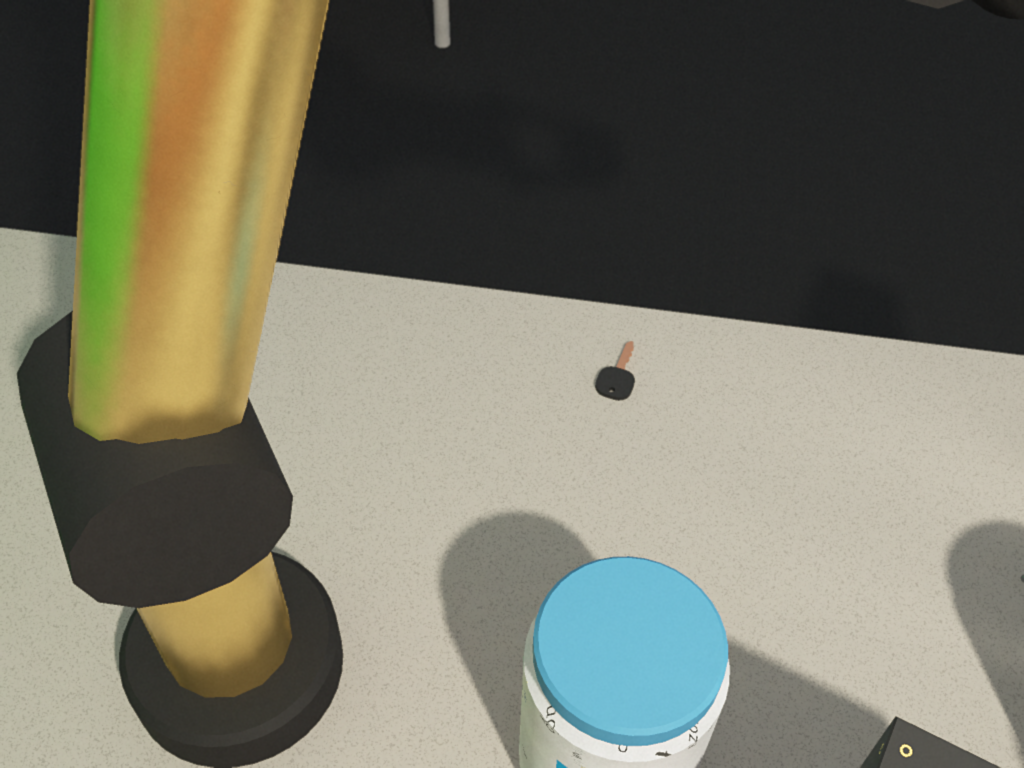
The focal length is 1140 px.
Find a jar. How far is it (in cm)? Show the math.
Position in the image: (622, 670)
Endpoints: (523, 662), (728, 662)
Span in pixels = 728 - 523 = 205 px
Physical span ≈ 8.4 cm
Depth = focal length · physical span / span in pixels = 1140 · 8.4 / 205 = 46.7 cm
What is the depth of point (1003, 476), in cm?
67.1
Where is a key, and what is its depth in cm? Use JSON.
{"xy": [617, 378], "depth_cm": 70.9}
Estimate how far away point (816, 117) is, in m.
2.02
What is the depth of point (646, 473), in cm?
66.9
